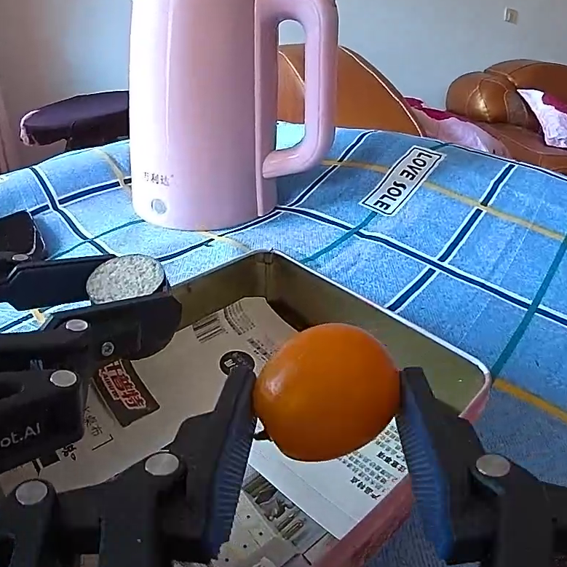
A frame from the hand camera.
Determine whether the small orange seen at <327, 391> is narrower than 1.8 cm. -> No
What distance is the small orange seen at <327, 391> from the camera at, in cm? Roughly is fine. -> 10
